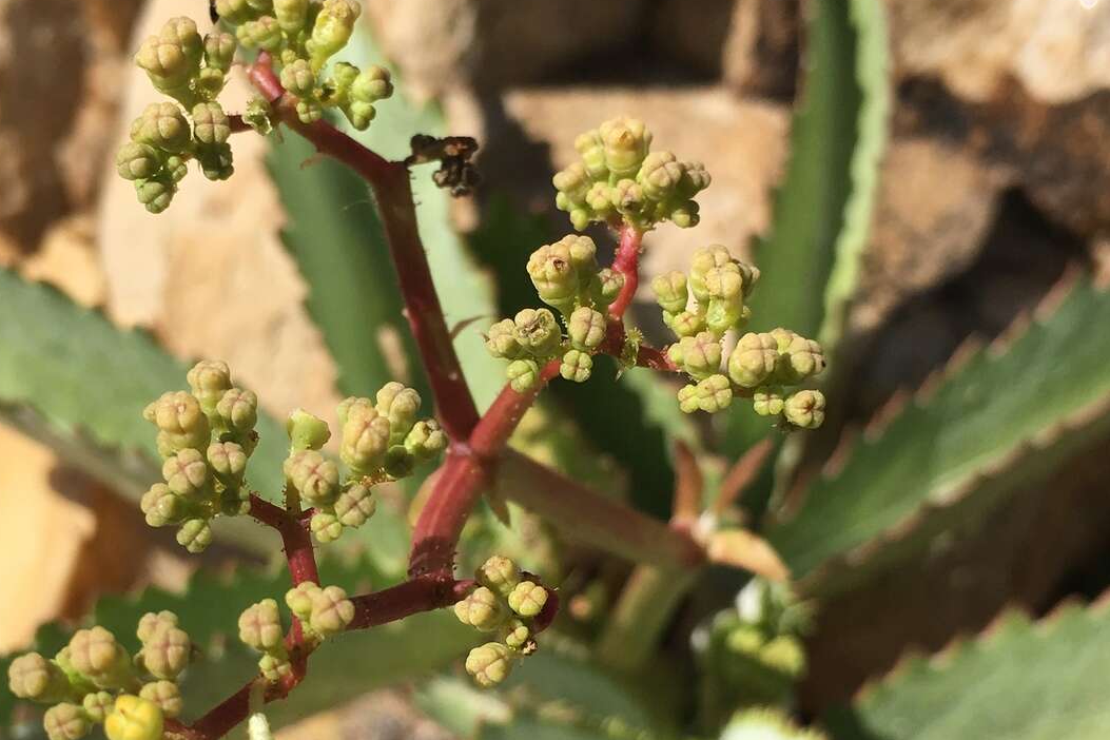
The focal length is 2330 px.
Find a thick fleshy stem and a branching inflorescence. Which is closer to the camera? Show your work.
Thick fleshy stem: pixel (401, 247), depth ~ 20.4 cm
Branching inflorescence: pixel (364, 437), depth ~ 18.1 cm
Comparison: 18.1 < 20.4
Closer: branching inflorescence
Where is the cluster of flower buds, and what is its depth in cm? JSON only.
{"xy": [297, 22], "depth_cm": 18.8}
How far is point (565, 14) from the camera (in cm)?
32.7
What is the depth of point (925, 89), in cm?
31.4
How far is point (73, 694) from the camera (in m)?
0.18
